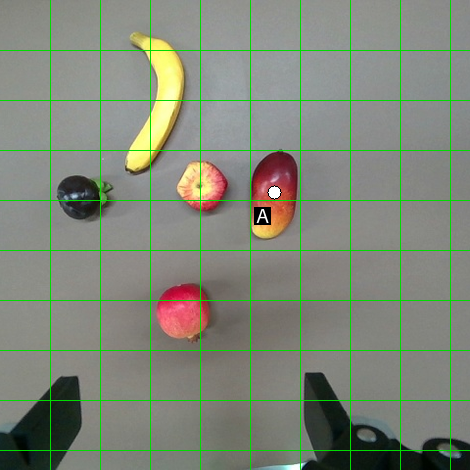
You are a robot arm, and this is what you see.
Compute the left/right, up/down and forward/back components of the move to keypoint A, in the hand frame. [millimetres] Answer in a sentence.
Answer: For the jaws to reach keypoint A, they need to travel 84 millimeters to the right, 94 millimeters up and 351 millimeters forward.
